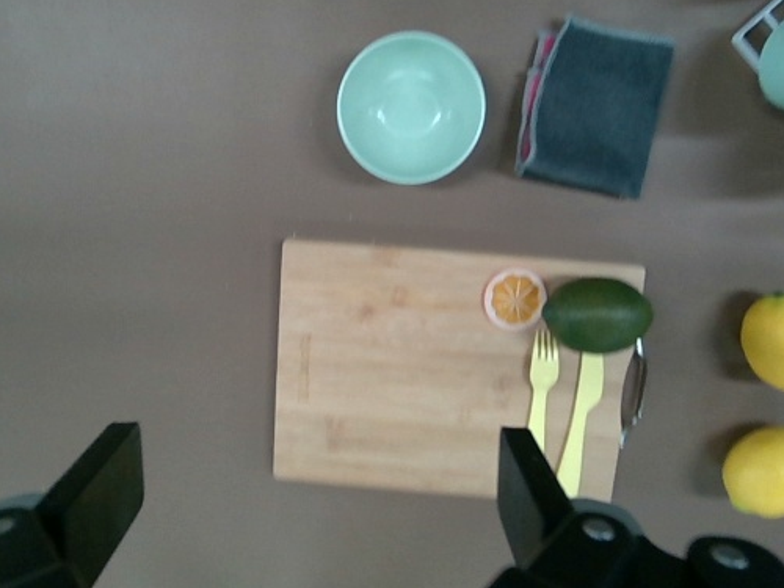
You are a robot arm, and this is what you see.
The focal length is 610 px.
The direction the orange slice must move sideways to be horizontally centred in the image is left.
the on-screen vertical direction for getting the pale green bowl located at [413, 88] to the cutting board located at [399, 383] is down
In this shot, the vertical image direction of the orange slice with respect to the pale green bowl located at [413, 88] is down.
